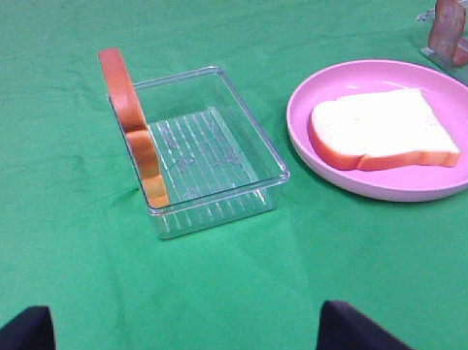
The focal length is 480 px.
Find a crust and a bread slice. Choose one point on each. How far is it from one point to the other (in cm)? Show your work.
Crust: at (337, 160), depth: about 48.3 cm
Bread slice: at (372, 131), depth: about 49.6 cm
Offset across the image: about 5.1 cm
Depth offset = 49.6 - 48.3 = 1.3 cm
Distance = sqrt(offset across the image^2 + depth offset^2) = sqrt(5.1^2 + 1.3^2) = 5.3 cm
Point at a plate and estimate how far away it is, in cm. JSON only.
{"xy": [467, 116], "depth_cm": 51.6}
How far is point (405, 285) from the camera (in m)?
0.405
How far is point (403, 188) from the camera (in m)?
0.438
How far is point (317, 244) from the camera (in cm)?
43.6
